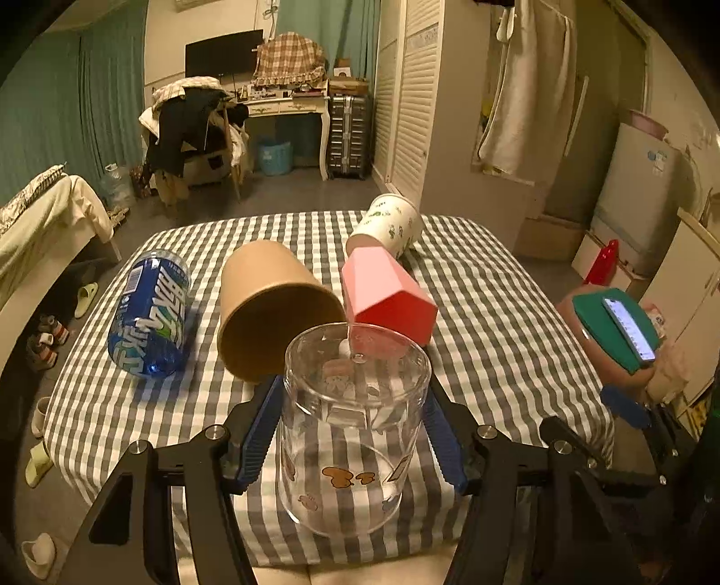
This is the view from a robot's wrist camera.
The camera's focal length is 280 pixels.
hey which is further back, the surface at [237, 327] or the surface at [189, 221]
The surface at [189, 221].
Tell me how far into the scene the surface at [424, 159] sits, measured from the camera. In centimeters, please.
98.1 cm.
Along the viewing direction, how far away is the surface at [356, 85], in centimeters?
152.7 cm.
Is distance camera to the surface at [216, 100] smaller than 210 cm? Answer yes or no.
Yes.
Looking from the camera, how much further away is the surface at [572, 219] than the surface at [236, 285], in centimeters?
105.9 cm.
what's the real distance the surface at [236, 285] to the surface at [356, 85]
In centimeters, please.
210.8 cm.
